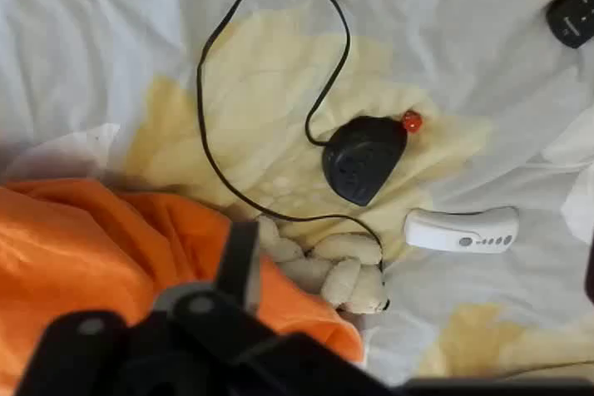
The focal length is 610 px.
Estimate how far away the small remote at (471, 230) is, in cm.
71.1
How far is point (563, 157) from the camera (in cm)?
67.4
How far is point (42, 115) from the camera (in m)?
0.592
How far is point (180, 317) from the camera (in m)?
0.111
